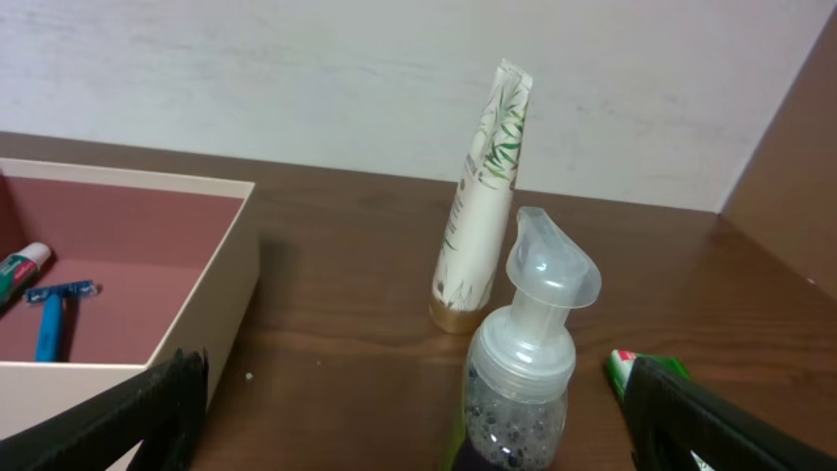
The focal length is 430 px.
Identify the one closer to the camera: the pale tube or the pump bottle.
The pump bottle

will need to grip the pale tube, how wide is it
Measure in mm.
~42 millimeters

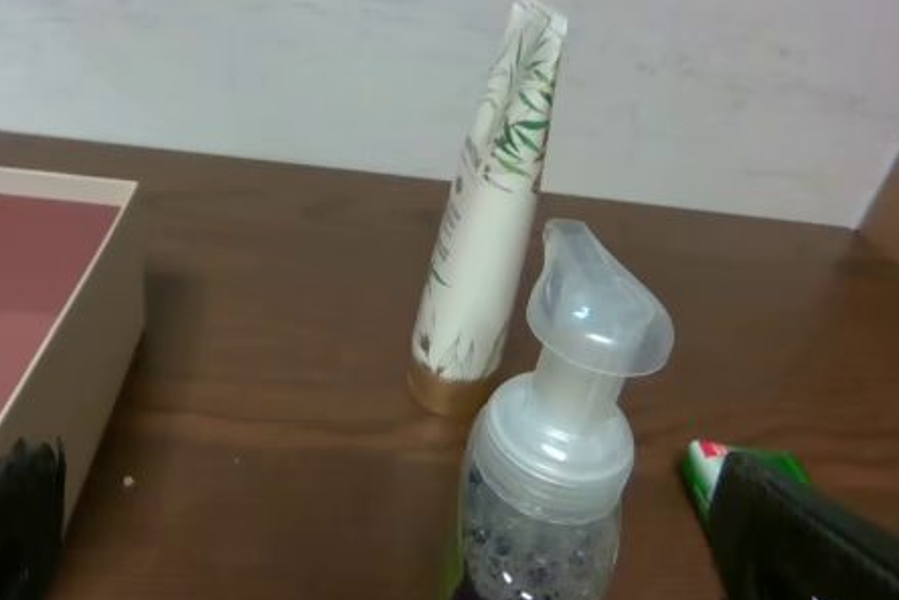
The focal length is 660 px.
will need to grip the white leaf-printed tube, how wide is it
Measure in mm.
~40 millimeters

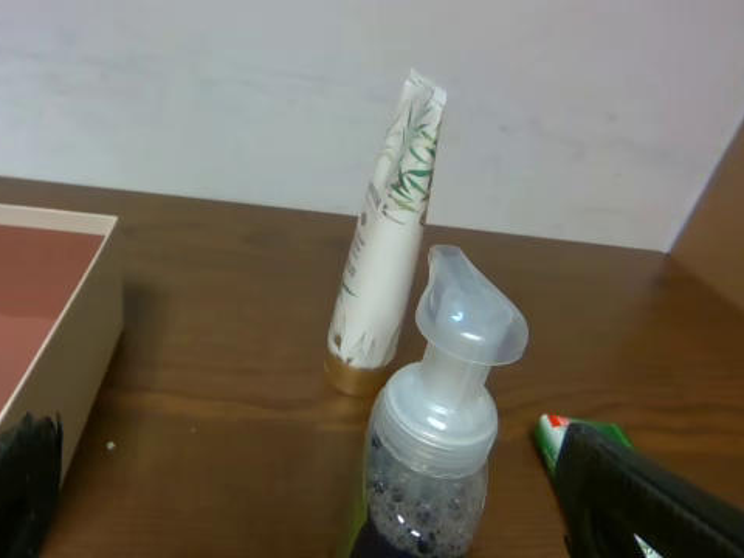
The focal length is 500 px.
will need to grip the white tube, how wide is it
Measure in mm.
~41 millimeters

